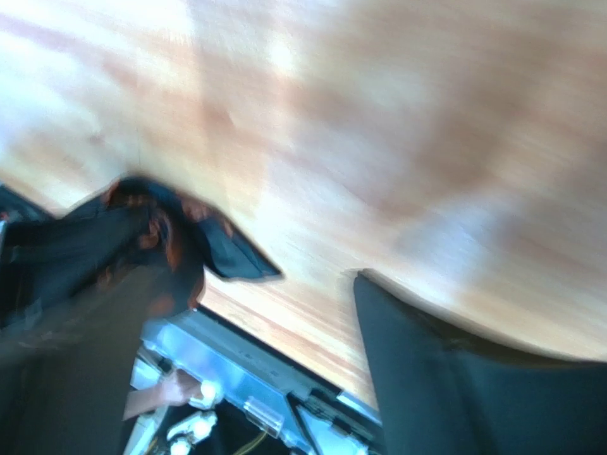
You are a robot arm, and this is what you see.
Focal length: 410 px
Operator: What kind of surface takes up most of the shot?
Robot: light wood-grain surface
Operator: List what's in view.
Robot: wooden surface, dark cloth with orange-brown patches, gripper fingers, a hand, some equipment
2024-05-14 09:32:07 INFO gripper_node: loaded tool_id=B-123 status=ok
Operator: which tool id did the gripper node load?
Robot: The gripper node loaded tool id B-123.
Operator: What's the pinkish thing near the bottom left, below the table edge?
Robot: looks like a person's hand and forearm
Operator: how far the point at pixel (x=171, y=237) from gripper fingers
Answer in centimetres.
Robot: 8.3
